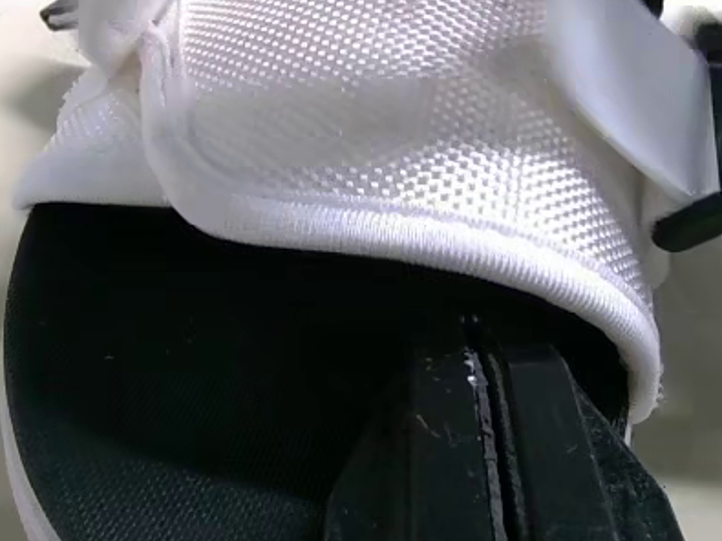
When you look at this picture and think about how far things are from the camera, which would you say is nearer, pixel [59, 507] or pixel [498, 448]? Pixel [498, 448]
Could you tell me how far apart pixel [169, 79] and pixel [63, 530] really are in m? 0.062 metres
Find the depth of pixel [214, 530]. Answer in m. 0.091 metres
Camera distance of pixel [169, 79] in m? 0.103 metres
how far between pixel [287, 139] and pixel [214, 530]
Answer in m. 0.050 metres
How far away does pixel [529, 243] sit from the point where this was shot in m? 0.079 metres
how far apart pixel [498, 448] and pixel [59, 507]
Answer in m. 0.060 metres
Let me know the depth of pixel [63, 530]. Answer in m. 0.092 metres
